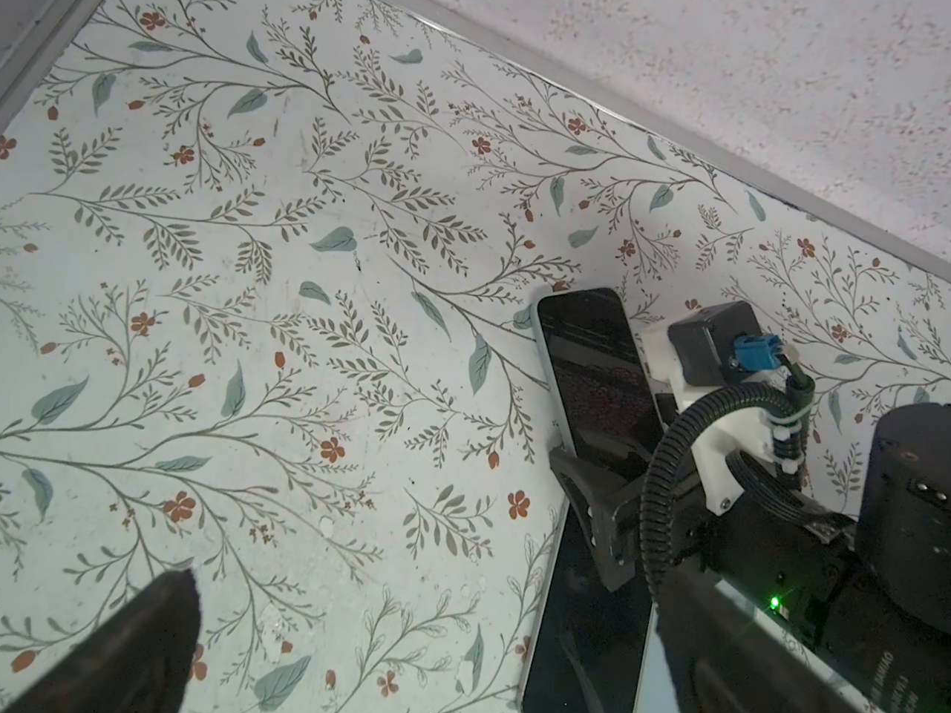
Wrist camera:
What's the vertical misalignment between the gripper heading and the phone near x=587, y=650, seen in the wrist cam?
0.228 m down.
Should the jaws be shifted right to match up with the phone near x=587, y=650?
Yes.
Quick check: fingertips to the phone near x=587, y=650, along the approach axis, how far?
0.128 m.
